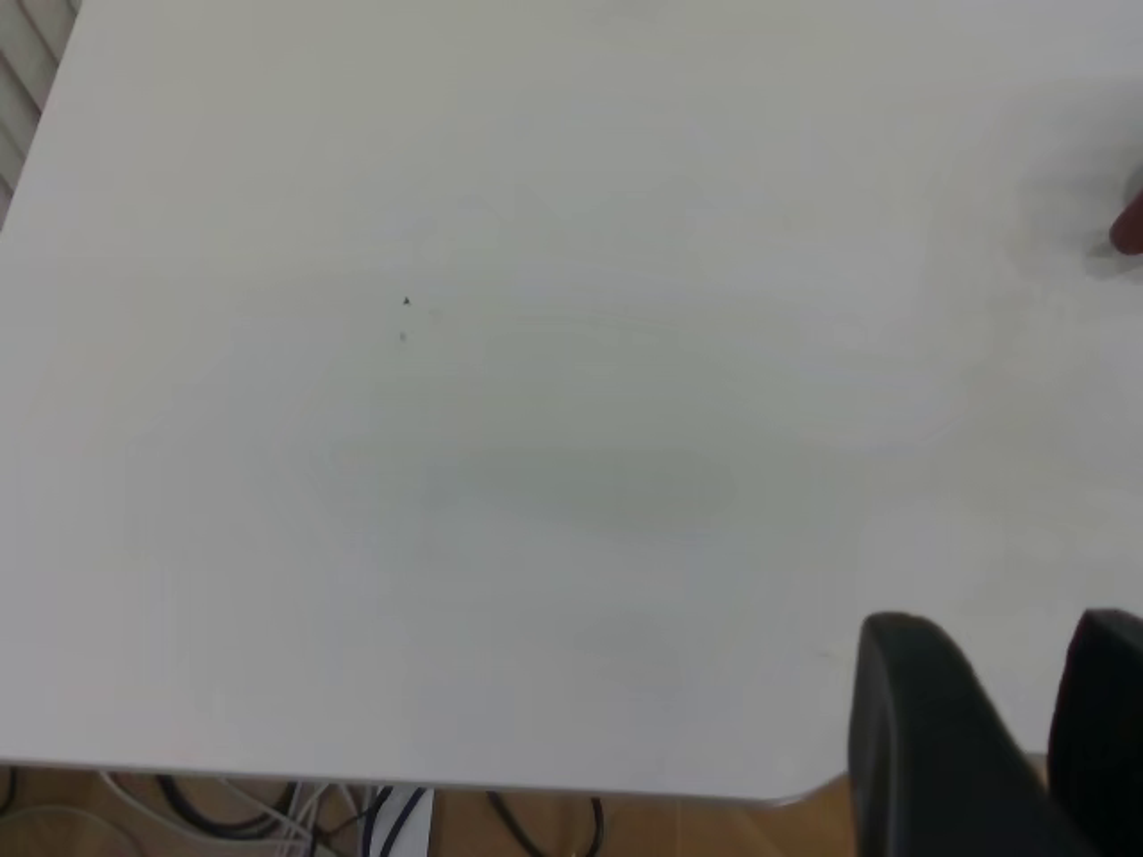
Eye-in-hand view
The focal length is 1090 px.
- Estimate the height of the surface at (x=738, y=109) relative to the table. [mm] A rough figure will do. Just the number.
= 0
